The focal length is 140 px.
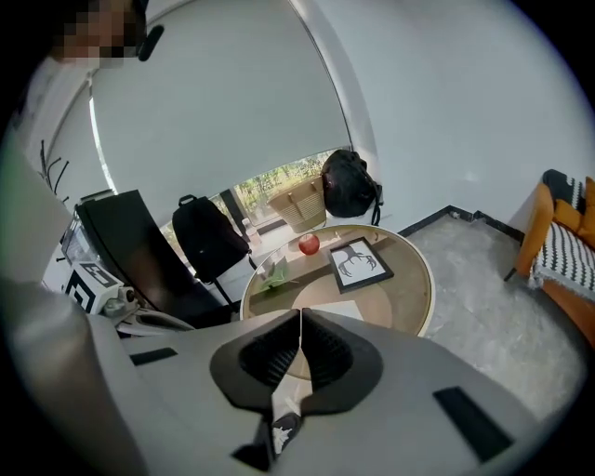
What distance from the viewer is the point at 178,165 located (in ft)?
2.253

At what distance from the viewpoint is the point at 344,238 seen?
578 mm

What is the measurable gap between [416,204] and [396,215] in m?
0.238

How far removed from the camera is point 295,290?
17.32 inches

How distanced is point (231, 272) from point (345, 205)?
827mm

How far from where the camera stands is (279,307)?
15.89 inches

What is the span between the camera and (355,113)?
68.5 cm

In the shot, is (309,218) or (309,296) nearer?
(309,296)

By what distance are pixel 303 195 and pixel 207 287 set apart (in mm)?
909

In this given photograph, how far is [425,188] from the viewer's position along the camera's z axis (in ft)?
2.960

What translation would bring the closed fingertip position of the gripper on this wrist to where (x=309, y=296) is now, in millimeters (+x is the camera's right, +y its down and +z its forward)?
(34, 117, 299)

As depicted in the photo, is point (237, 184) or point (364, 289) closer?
point (364, 289)

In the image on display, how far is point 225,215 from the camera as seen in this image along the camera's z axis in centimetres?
87.3

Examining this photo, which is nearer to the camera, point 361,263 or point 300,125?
point 361,263

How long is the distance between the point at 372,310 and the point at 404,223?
3.430 ft

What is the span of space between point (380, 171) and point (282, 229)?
2.571ft

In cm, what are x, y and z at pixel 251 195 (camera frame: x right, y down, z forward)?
(-36.0, -32.5, 98.8)

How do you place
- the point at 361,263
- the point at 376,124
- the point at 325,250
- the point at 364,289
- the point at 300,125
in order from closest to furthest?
the point at 364,289 < the point at 361,263 < the point at 325,250 < the point at 376,124 < the point at 300,125

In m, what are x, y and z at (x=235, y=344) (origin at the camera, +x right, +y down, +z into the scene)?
(-0.032, 0.052, 0.057)

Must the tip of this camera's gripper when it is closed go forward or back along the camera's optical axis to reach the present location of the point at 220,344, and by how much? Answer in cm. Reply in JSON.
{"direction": "back", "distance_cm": 5.2}

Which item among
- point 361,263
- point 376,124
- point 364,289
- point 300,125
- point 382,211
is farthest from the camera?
point 382,211

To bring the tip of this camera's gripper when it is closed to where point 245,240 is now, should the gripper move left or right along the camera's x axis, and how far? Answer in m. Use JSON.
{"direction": "left", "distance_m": 0.370}

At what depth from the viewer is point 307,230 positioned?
0.899 meters

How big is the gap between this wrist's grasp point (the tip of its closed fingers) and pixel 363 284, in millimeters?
320

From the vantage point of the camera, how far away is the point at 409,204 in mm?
939

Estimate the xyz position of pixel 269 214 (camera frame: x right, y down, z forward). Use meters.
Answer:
(-0.246, -0.200, 1.093)

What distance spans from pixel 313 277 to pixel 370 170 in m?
0.825
